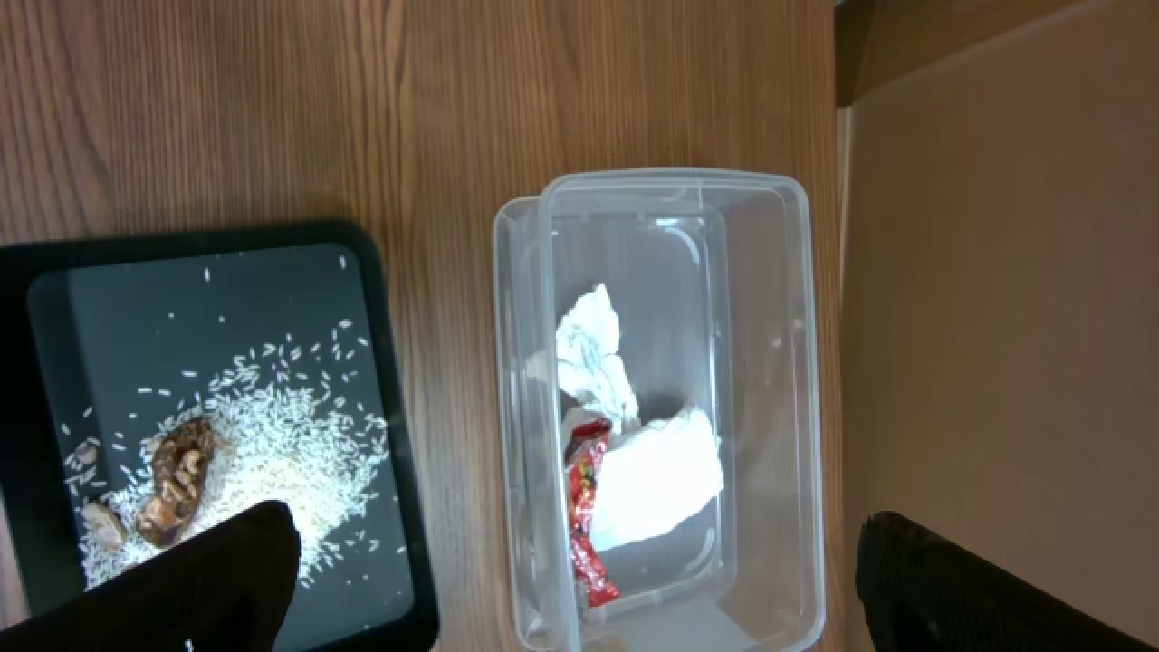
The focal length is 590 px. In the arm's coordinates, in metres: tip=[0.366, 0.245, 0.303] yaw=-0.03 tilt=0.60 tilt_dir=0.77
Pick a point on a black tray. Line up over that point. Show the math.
Black tray: at (78, 373)
Going straight down, the gripper lands at: (370, 364)
Error right in the image ~ -0.150 m
Error up in the image ~ 0.000 m
Image right, in the arm's axes = (cos(yaw), sin(yaw)) = (cos(-0.03), sin(-0.03)) = (1.000, -0.030)
Image up, in the arm's axes = (-sin(yaw), cos(yaw)) = (0.030, 1.000)
Move = error right * image right + error up * image up = -0.150 * (1.000, -0.030) + 0.000 * (0.030, 1.000) = (-0.150, 0.004) m
Target = tip + move = (0.366, 0.245) + (-0.150, 0.004) = (0.216, 0.249) m
Distance to move = sqrt((-0.150)**2 + 0.004**2) = 0.150 m
Already lined up (within 0.02 m)? 0.150 >= 0.02, so no
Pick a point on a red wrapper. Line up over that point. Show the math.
Red wrapper: at (589, 435)
Going straight down, the gripper lands at: (370, 364)
Error right in the image ~ 0.127 m
Error up in the image ~ -0.045 m
Image right, in the arm's axes = (cos(yaw), sin(yaw)) = (cos(-0.03), sin(-0.03)) = (1.000, -0.030)
Image up, in the arm's axes = (-sin(yaw), cos(yaw)) = (0.030, 1.000)
Move = error right * image right + error up * image up = 0.127 * (1.000, -0.030) + (-0.045) * (0.030, 1.000) = (0.126, -0.049) m
Target = tip + move = (0.366, 0.245) + (0.126, -0.049) = (0.492, 0.196) m
Distance to move = sqrt(0.126**2 + (-0.049)**2) = 0.135 m
Already lined up (within 0.02 m)? 0.135 >= 0.02, so no
